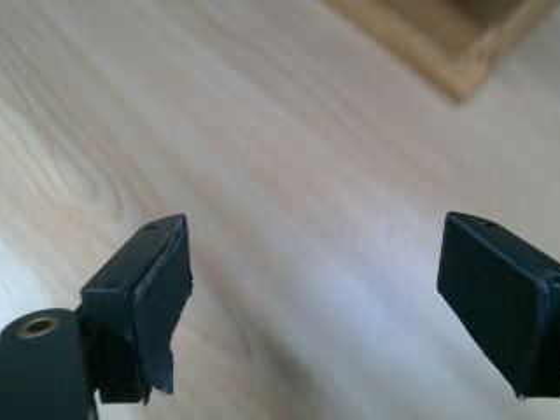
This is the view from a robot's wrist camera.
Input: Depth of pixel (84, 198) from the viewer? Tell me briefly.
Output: Seen from the camera, pixel (84, 198) lies at a depth of 0.159m.
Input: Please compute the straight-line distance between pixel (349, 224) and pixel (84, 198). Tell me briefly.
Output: A string stretched from pixel (349, 224) to pixel (84, 198) would measure 0.115m.
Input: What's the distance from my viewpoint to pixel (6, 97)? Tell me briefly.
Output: The camera is separated from pixel (6, 97) by 0.174m.
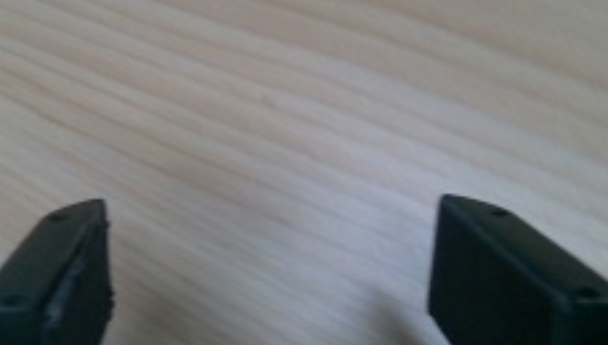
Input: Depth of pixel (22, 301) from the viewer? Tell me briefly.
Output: Seen from the camera, pixel (22, 301) lies at a depth of 0.061m.
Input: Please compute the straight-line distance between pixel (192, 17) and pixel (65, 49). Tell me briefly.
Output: A string stretched from pixel (192, 17) to pixel (65, 49) would measure 0.034m.
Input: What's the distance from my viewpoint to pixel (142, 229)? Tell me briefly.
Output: The camera is separated from pixel (142, 229) by 0.119m.
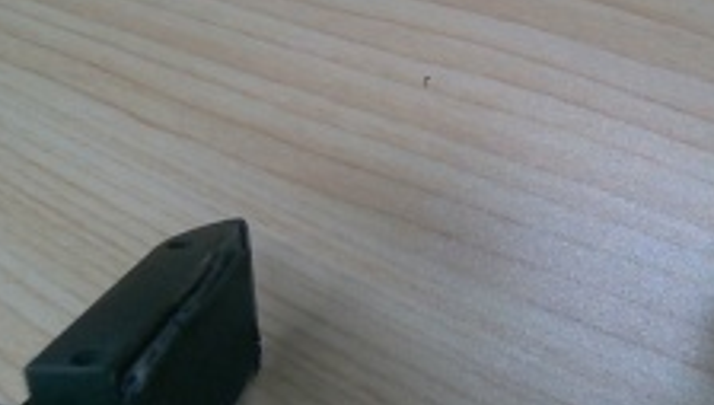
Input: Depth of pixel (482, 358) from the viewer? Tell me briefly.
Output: Seen from the camera, pixel (482, 358) lies at a depth of 0.102m.
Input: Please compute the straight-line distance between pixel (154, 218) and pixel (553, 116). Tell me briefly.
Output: A string stretched from pixel (154, 218) to pixel (553, 116) would measure 0.071m.
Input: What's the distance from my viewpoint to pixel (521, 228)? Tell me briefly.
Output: The camera is separated from pixel (521, 228) by 0.112m.
